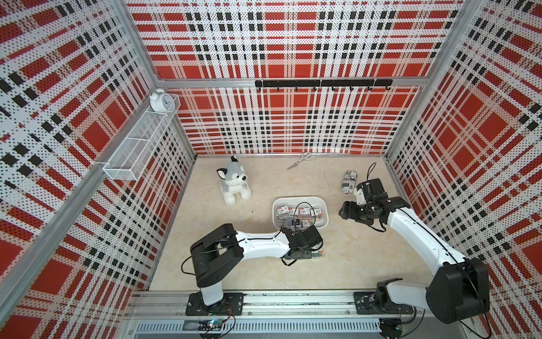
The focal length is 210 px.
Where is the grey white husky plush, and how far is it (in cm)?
(233, 183), 91.7 cm
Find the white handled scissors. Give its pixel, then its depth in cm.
(306, 156), 122.6 cm
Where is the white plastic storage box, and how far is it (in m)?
(311, 211), 0.969 m
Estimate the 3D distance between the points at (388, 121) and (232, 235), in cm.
101.6
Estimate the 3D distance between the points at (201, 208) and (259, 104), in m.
0.59
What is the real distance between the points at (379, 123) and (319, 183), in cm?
46.1
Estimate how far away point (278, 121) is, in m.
1.12
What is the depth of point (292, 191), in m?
1.08
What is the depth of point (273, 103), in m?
1.03
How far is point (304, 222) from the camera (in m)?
0.93
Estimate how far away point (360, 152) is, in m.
1.26
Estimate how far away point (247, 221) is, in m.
0.97
